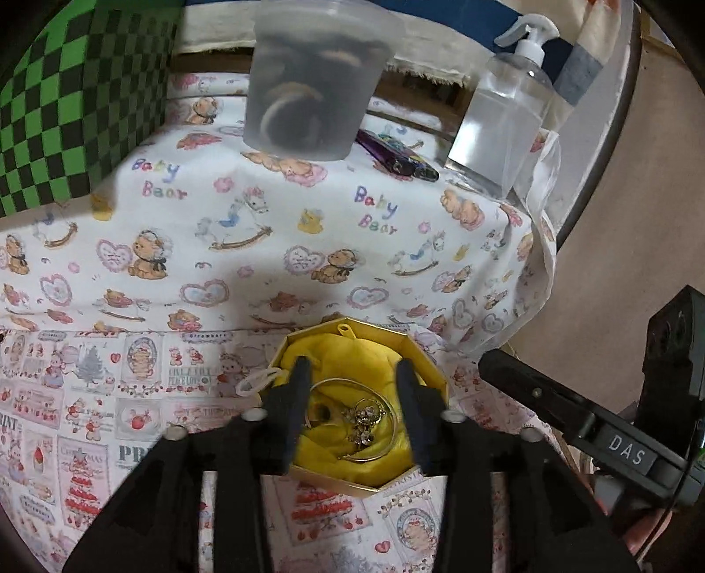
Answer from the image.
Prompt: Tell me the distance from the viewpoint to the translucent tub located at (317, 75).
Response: 11 cm.

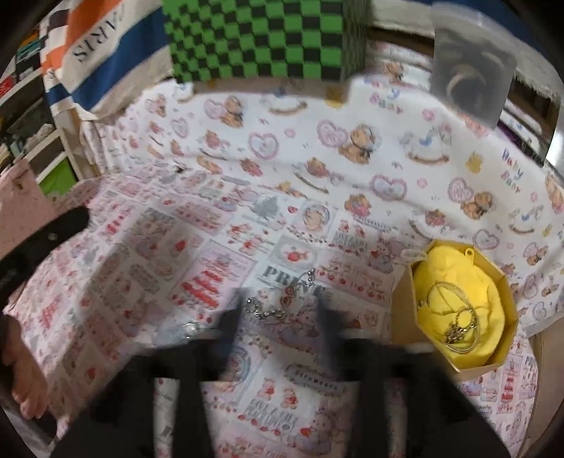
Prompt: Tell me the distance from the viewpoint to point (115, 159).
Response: 39 cm.

